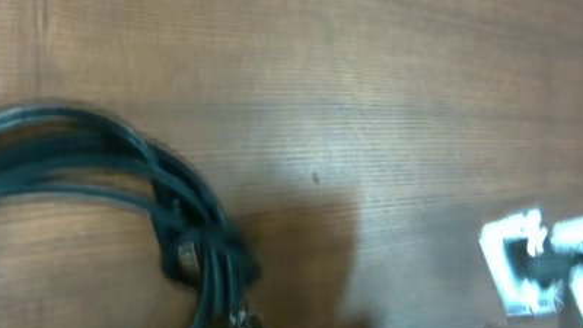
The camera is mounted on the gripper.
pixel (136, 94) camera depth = 17.9cm
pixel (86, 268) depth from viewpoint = 16.9cm
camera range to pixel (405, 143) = 27.1cm
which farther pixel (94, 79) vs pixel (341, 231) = Pixel (341, 231)
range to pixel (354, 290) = 25.1cm
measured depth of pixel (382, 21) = 25.8cm
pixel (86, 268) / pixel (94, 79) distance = 7.1cm
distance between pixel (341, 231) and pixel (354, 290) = 3.4cm
